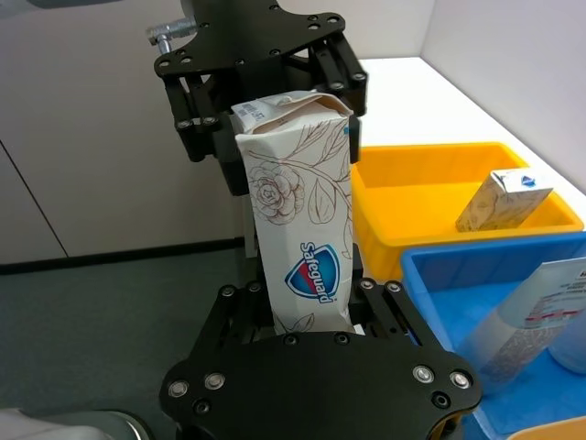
Which is closer to where the photo was taken from, the spot at pixel (x=175, y=87) or the spot at pixel (x=515, y=405)?
1. the spot at pixel (x=515, y=405)
2. the spot at pixel (x=175, y=87)
Answer:
2
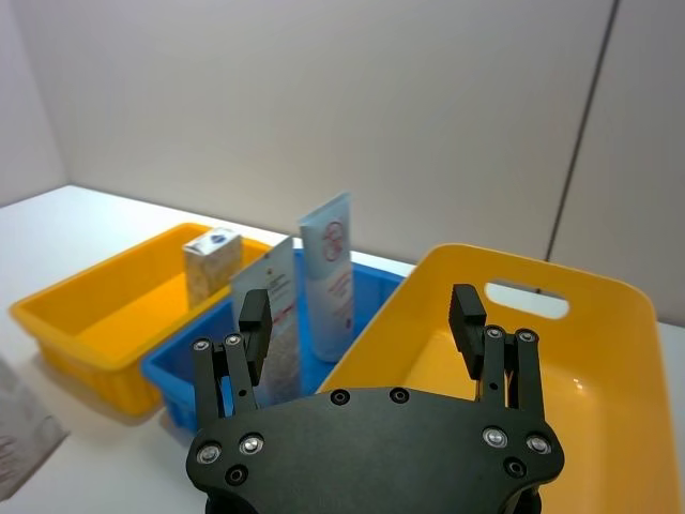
Which is closer to where the photo was taken from, the spot at pixel (x=594, y=307) or the spot at pixel (x=171, y=314)?
1. the spot at pixel (x=171, y=314)
2. the spot at pixel (x=594, y=307)
Answer:
2
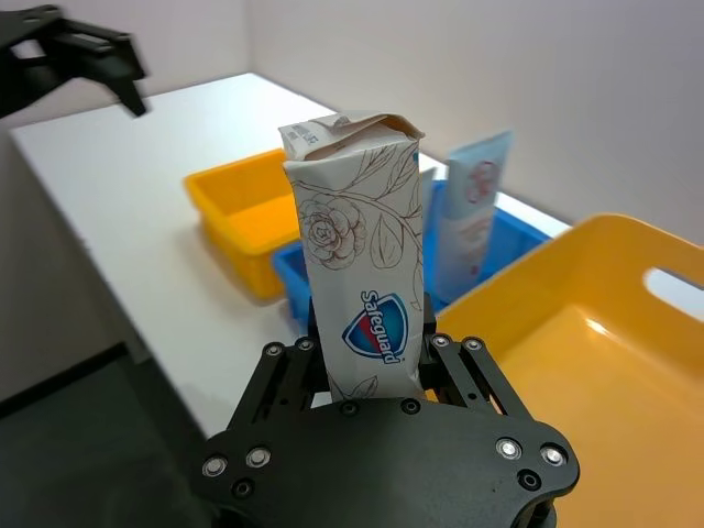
Which is closer to where the photo was taken from, the spot at pixel (x=37, y=344) or the spot at pixel (x=347, y=391)?
1. the spot at pixel (x=37, y=344)
2. the spot at pixel (x=347, y=391)
Answer:
2
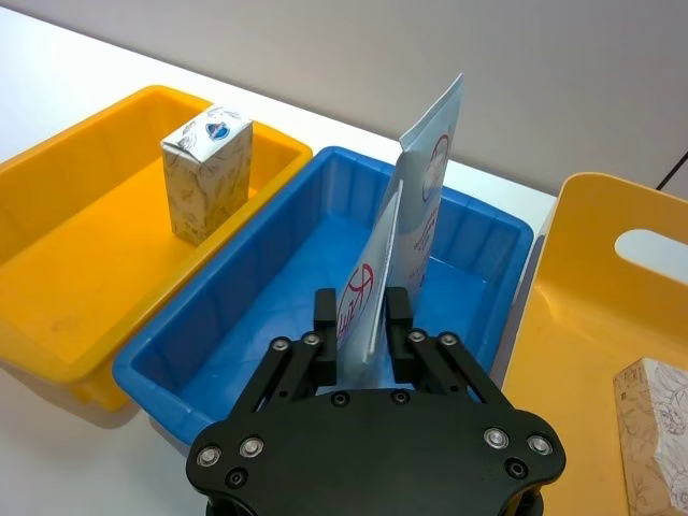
Which is closer to where the photo was taken from, the spot at pixel (x=650, y=51) or the spot at pixel (x=544, y=402)?
1. the spot at pixel (x=544, y=402)
2. the spot at pixel (x=650, y=51)
Answer:
1
